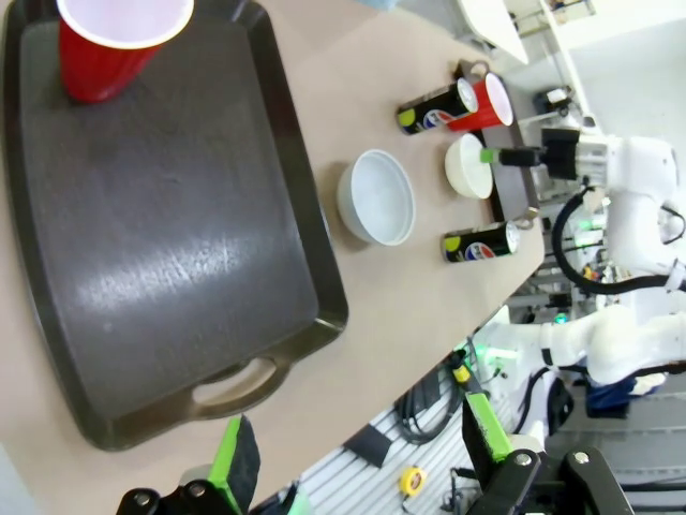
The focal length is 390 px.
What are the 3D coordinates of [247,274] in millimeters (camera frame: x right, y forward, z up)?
(-83, 364, -8)

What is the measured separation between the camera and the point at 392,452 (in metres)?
0.705

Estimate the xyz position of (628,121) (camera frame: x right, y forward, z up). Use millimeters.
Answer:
(3746, 3701, 1835)

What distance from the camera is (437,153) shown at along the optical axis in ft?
2.043

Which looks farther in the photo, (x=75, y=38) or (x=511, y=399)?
(x=511, y=399)

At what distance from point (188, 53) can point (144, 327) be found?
0.267 meters

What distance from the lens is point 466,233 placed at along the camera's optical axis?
0.545 meters

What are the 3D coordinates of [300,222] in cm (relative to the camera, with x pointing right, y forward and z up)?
(-3.6, 40.4, 4.5)

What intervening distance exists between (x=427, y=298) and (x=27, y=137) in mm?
519

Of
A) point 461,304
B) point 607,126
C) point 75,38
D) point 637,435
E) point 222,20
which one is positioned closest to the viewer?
point 75,38

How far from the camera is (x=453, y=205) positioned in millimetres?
640

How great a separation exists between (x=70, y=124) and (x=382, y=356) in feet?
1.381

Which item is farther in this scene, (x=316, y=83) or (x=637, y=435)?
(x=637, y=435)

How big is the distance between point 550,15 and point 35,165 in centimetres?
453.6

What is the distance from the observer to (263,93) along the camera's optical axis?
386mm

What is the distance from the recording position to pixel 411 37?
62.9cm

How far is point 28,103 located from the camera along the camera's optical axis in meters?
0.224

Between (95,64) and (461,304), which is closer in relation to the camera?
(95,64)

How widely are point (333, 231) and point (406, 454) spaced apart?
53.7 centimetres

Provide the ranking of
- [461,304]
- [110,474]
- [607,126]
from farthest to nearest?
[607,126], [461,304], [110,474]

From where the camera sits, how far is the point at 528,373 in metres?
0.935

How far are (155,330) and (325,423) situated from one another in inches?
8.27

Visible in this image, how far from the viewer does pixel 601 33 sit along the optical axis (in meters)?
2.779
